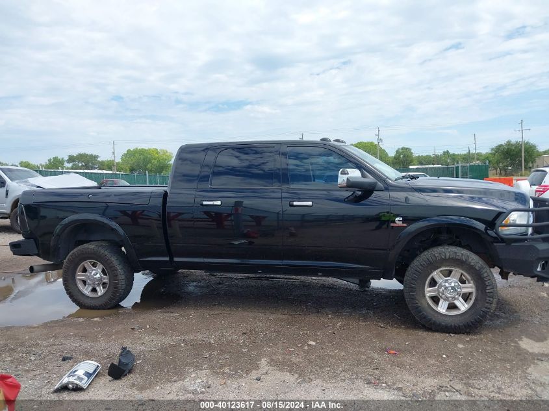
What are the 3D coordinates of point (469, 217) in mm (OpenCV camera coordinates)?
(1870, 112, 4039)

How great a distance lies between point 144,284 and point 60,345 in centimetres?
235

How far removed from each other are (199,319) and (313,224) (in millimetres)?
1628

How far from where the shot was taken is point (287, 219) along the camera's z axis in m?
4.44

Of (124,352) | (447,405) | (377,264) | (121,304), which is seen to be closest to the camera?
(447,405)

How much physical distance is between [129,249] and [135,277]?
6.53 feet

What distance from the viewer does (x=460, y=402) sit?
2.89 m

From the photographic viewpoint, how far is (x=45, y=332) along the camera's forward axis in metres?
4.31

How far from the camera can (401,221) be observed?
13.7 ft

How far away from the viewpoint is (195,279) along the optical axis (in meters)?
6.44

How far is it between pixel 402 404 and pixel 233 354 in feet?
4.84

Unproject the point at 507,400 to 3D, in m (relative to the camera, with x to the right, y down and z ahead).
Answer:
(1.62, 1.35, 2.92)

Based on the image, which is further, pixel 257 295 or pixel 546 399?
pixel 257 295

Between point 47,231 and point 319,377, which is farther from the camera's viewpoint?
point 47,231

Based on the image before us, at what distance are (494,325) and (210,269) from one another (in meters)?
3.09

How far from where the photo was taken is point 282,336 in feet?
13.4

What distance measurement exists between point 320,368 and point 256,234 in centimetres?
162

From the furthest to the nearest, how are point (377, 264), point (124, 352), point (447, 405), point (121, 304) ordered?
point (121, 304) → point (377, 264) → point (124, 352) → point (447, 405)

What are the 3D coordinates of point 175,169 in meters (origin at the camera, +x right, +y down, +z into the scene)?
(-1.16, -0.43, 4.93)

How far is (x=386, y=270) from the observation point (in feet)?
14.3

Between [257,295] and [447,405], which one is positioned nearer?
[447,405]

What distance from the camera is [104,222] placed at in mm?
4883

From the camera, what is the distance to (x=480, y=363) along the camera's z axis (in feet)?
11.4
